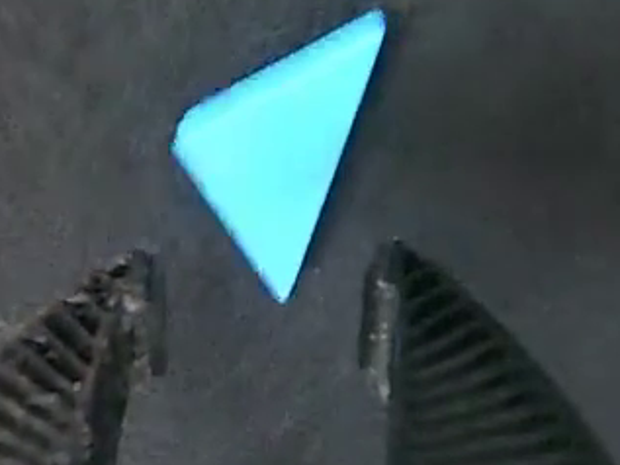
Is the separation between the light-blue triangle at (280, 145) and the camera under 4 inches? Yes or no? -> no
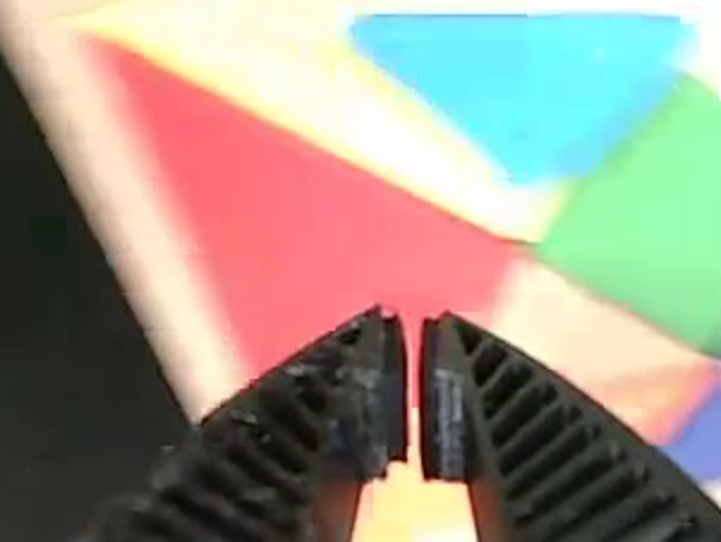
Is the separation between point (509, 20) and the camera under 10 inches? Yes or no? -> yes
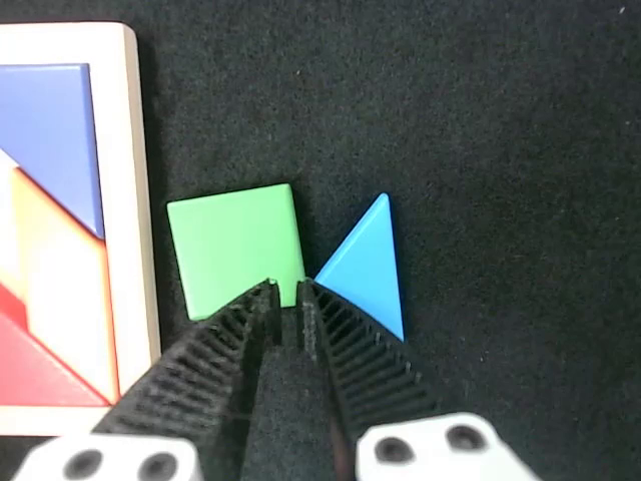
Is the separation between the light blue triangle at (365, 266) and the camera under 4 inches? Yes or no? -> no
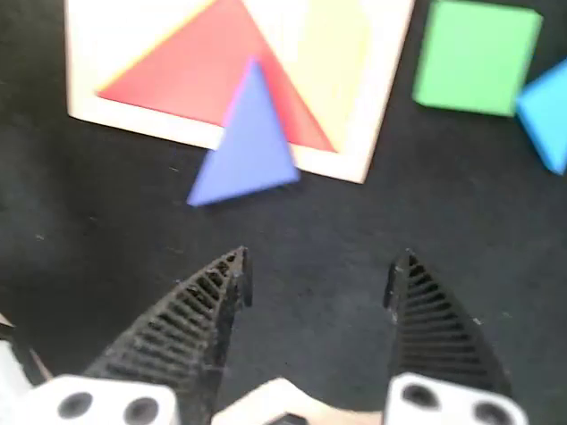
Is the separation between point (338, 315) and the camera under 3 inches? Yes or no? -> no
